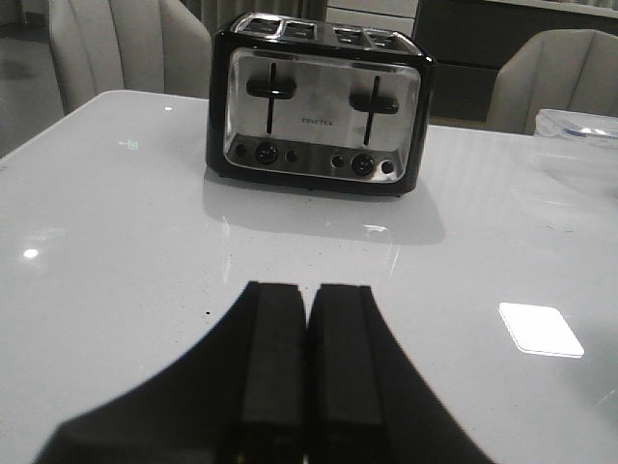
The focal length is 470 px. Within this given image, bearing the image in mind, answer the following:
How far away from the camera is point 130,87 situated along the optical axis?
1.505 meters

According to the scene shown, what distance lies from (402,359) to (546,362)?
0.338m

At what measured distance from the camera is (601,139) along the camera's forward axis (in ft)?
2.301

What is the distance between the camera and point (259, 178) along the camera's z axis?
0.568 m

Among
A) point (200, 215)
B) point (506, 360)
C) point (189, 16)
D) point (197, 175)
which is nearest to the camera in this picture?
point (506, 360)

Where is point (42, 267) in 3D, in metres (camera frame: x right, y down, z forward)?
(-0.221, 0.047, 0.396)

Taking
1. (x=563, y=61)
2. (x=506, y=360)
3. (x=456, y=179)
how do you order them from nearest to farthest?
(x=506, y=360) < (x=456, y=179) < (x=563, y=61)

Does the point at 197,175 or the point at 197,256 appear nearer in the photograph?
the point at 197,256

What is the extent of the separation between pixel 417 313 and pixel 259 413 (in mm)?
349

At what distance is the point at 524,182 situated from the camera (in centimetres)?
71.3

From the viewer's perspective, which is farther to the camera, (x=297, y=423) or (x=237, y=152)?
(x=237, y=152)

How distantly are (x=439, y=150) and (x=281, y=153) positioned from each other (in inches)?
13.74

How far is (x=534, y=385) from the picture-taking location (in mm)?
347

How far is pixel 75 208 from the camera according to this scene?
485 mm

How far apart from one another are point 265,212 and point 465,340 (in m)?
0.251

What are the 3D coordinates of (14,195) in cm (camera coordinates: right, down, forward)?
(-30.6, -1.5, 49.4)

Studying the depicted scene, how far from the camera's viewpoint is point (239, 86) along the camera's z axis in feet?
1.722

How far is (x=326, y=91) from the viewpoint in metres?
0.527

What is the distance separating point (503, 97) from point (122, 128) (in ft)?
4.569

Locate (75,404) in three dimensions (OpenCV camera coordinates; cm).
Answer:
(-14.0, 11.6, 28.6)

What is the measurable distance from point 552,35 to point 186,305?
69.04 inches

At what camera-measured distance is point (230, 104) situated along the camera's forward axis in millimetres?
531

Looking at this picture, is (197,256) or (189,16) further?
(189,16)
